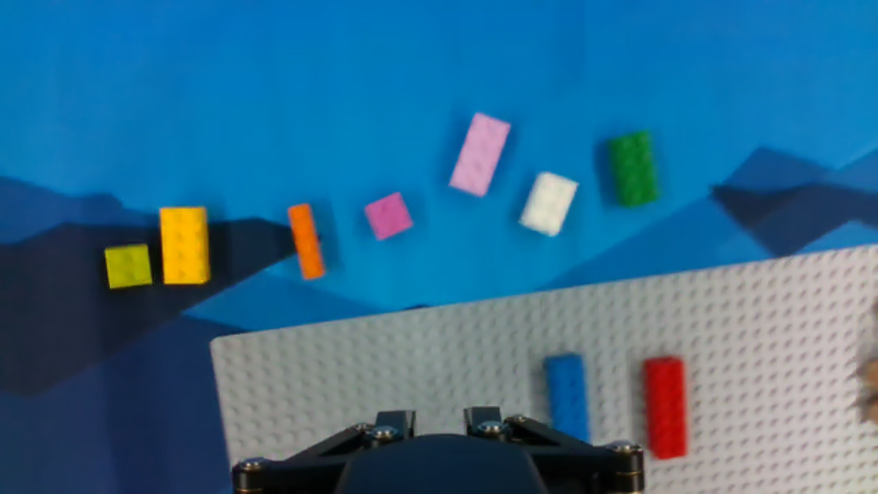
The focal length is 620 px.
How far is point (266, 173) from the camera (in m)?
0.273
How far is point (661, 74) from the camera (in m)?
0.283
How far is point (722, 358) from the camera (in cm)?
30.7
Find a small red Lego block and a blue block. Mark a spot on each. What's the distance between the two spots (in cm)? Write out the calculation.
Small red Lego block: at (663, 369), depth: about 29.4 cm
Blue block: at (565, 365), depth: about 29.0 cm
Offset across the image: about 4.7 cm
Depth offset = 29.4 - 29.0 = 0.4 cm
Distance = sqrt(offset across the image^2 + depth offset^2) = sqrt(4.7^2 + 0.4^2) = 4.7 cm
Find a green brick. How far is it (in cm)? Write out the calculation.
Location: (629, 148)
Edges: (628, 136), (640, 204)
Apparent span = sqrt((640 - 628)^2 + (204 - 136)^2) = 69 px
Actual span: about 3.1 cm
Depth = focal length * actual span / apparent span = 620 * 3.1 / 69 = 27.9 cm
